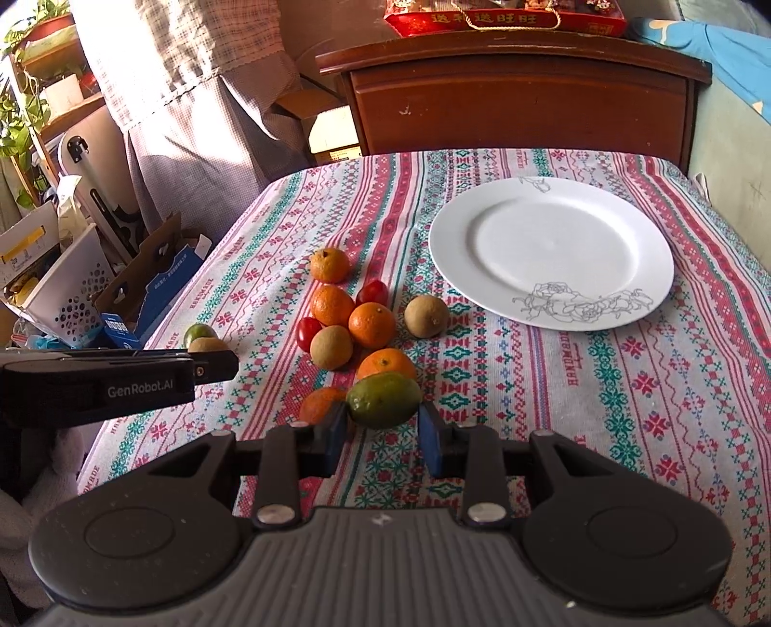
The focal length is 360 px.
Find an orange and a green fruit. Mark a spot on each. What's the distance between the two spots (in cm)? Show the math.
Orange: at (370, 323), depth ≈ 22.0 cm
Green fruit: at (384, 399), depth ≈ 13.9 cm
Offset across the image ≈ 3.1 cm
Depth offset = 22.0 - 13.9 = 8.1 cm
Distance = √(offset across the image² + depth offset²) = √(3.1² + 8.1²) = 8.7 cm
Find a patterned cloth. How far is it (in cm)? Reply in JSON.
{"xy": [670, 395], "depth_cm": 15.6}
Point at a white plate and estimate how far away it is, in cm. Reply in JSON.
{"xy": [550, 253], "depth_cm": 25.5}
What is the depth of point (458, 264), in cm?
25.7
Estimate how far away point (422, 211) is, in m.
0.333
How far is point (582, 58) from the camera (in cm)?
26.8
